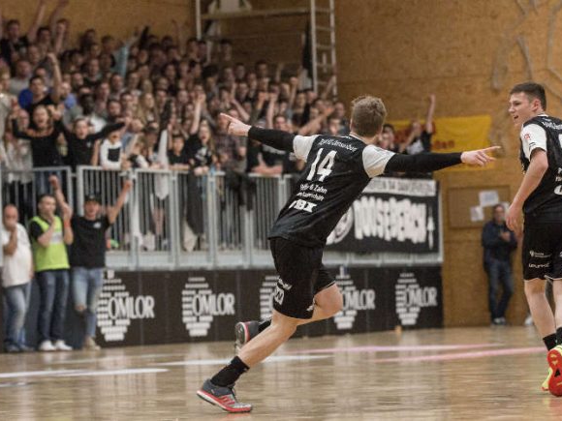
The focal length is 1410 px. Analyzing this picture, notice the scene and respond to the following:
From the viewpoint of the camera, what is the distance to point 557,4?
2795 cm

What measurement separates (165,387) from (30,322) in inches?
349

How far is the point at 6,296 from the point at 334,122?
23.6ft

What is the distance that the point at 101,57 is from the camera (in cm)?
2205

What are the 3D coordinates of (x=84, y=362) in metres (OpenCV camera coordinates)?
(-2.22, 1.72, 15.88)

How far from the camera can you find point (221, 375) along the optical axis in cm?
867

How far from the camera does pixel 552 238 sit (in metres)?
9.79

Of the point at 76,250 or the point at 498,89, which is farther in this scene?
the point at 498,89

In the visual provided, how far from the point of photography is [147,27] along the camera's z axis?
25.0 meters

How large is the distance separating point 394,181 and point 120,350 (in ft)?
28.0

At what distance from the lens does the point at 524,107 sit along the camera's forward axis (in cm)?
993

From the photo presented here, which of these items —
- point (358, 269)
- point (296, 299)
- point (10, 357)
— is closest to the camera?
point (296, 299)

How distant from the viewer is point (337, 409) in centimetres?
858

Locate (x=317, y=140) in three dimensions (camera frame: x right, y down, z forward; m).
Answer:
(0.23, -0.44, 8.93)

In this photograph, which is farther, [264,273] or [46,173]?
[264,273]

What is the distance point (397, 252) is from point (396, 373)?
14.3 meters

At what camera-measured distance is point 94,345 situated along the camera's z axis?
19915mm

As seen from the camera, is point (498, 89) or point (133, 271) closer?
point (133, 271)

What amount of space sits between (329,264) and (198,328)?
3.46 metres

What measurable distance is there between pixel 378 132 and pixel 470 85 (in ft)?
66.3

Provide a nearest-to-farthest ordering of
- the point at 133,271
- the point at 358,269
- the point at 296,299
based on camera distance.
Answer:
1. the point at 296,299
2. the point at 133,271
3. the point at 358,269

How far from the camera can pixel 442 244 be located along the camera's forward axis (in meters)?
28.5

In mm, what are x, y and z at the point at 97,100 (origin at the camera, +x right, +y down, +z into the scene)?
(-2671, -1607, 20430)
